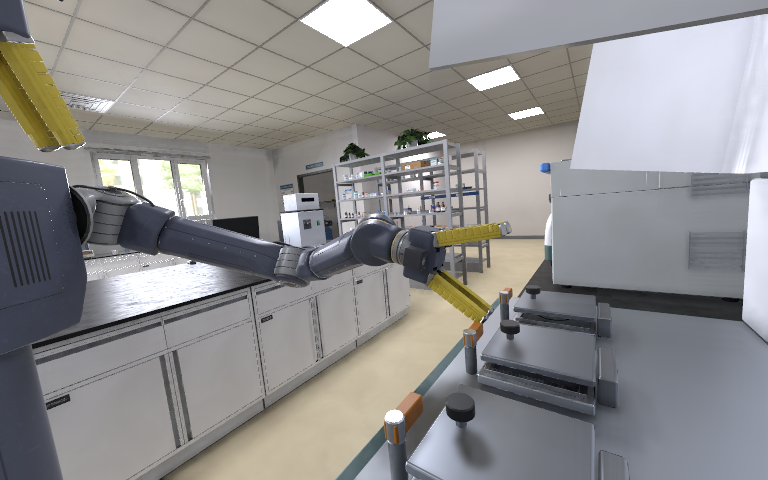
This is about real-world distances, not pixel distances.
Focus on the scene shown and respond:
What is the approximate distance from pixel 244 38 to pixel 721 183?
3.410 m

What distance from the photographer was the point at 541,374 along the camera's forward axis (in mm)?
344

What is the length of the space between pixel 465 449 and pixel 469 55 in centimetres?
27.8

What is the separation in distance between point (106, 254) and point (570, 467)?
6.394 m

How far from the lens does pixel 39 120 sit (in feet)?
1.078

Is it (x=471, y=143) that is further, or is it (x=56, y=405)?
(x=471, y=143)

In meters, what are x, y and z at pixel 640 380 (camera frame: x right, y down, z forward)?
(0.324, 0.178, 0.367)

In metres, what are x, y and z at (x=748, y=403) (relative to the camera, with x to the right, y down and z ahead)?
(0.396, 0.177, 0.315)

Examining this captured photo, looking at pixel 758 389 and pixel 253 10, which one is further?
pixel 253 10

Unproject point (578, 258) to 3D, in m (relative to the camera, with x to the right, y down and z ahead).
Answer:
(0.678, 0.064, 1.012)

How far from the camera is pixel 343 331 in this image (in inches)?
94.63

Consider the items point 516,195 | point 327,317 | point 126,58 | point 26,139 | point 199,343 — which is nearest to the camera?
point 199,343

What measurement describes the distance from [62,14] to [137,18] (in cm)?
49.1

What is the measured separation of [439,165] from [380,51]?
4.749 ft

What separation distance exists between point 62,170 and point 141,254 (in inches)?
210.84

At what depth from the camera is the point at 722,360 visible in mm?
393

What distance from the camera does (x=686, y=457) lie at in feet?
0.853

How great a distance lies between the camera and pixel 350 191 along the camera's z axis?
607.8cm

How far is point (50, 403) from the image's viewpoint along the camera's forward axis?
3.650ft

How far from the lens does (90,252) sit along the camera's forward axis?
430.2 centimetres

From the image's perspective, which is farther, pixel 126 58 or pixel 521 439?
pixel 126 58

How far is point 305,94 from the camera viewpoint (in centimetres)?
412.0

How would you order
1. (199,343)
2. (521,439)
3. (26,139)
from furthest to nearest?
(26,139) > (199,343) > (521,439)
